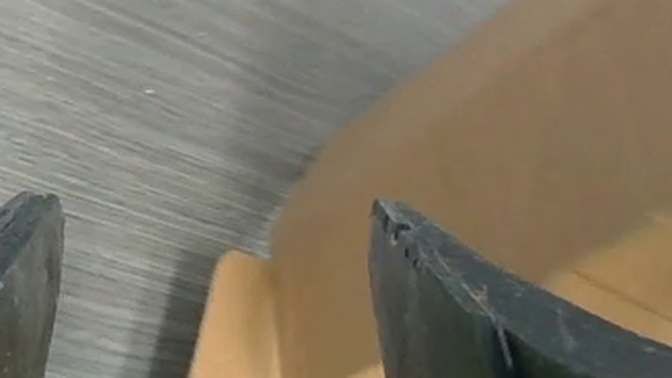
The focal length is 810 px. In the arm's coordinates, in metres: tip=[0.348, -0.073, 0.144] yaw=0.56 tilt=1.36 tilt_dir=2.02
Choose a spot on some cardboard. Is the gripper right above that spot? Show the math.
Cardboard: pixel (654, 138)
Where the gripper would land: (18, 342)
Error right in the image ≈ 0.094 m
Error up in the image ≈ 0.026 m
Image right, in the arm's axes = (cos(yaw), sin(yaw)) = (cos(0.56), sin(0.56)) = (0.847, 0.531)
Image up, in the arm's axes = (-sin(yaw), cos(yaw)) = (-0.531, 0.847)
Move = error right · image right + error up · image up = 0.094 · (0.847, 0.531) + 0.026 · (-0.531, 0.847) = (0.066, 0.072) m
Goal = tip + move = (0.348, -0.073) + (0.066, 0.072) = (0.414, -0.001) m
Distance to move = √(0.066² + 0.072²) = 0.098 m
Lined up (within 0.02 m)? 0.098 ≥ 0.02, so no
